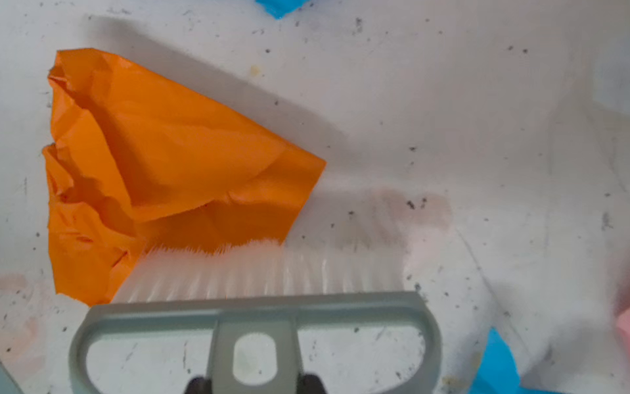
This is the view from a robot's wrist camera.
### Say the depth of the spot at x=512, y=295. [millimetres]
Roughly 196 millimetres from the viewpoint.

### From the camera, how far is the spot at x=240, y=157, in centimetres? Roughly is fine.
Roughly 17 centimetres.

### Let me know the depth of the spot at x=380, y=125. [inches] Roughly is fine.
Roughly 7 inches.

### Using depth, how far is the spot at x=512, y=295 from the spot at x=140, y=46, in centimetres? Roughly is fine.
18 centimetres or so.

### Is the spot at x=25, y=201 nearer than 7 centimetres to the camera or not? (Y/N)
N

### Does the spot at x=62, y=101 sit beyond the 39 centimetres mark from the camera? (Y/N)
N

